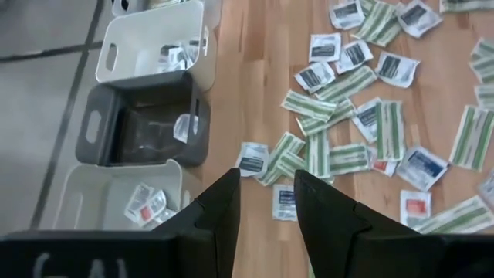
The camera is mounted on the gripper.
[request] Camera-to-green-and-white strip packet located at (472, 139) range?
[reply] 0.315 m.
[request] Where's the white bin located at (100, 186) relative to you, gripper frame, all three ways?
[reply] 0.262 m left; 0.160 m down; 0.272 m forward.
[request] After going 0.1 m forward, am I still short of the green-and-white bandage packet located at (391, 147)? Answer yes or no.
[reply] Yes.
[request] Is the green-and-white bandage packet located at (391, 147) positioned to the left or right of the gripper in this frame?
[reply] Right.
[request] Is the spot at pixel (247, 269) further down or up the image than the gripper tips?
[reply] Down.
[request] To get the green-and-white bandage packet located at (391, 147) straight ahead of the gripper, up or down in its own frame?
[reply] Down.
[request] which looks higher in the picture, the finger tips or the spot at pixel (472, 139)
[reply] The spot at pixel (472, 139).
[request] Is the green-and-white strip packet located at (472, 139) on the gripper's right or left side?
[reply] Right.
